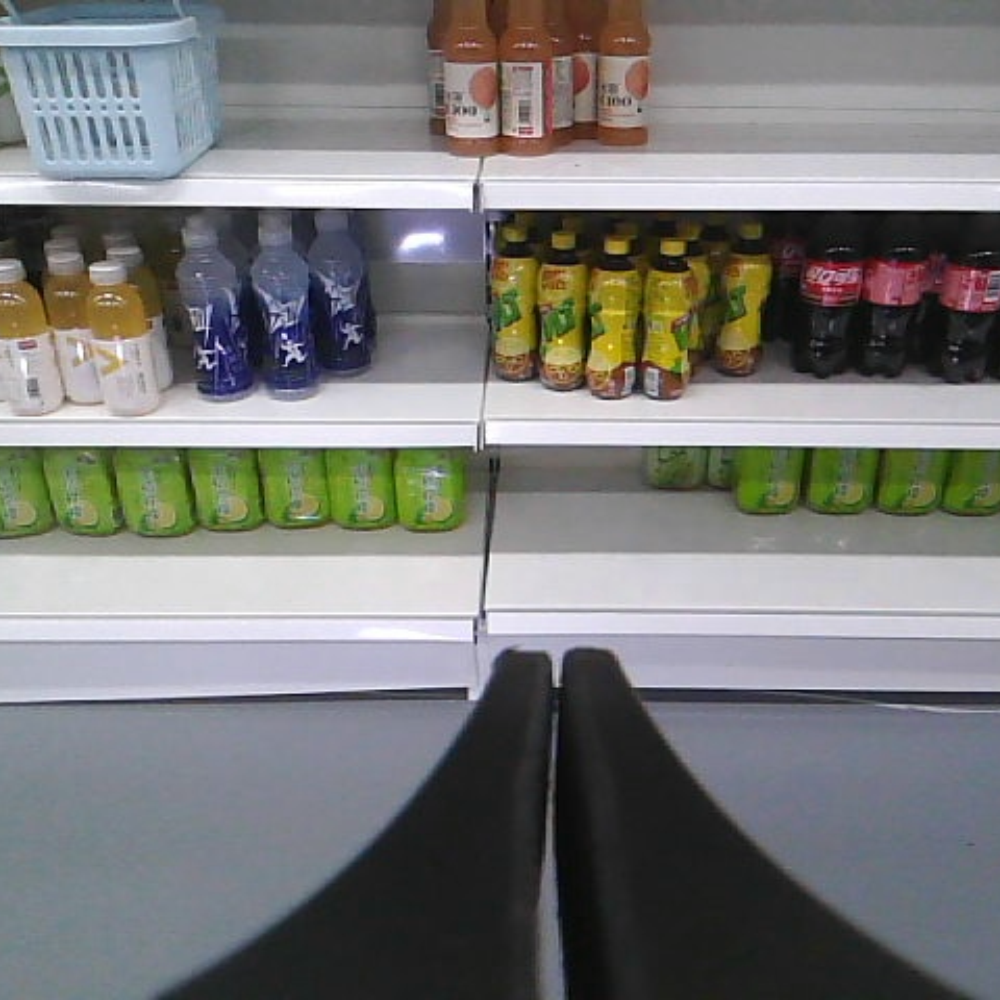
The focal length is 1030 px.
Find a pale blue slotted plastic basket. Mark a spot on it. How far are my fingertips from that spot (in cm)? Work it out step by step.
Where the fingertips would meet: at (557, 727), depth ≈ 12.0 cm
Pale blue slotted plastic basket: at (115, 82), depth ≈ 104.6 cm
Forward = object depth − fingertip depth = 104.6 − 12.0 = 92.6 cm
Right of the fingertips ≈ -44.3 cm
Down from the fingertips ≈ -42.1 cm
Distance = √(forward² + right² + down²) = √(92.6² + (-44.3)² + (-42.1)²) = 110.9 cm
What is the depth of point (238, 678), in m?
1.41
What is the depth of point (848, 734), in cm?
138.4
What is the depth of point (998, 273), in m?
1.31
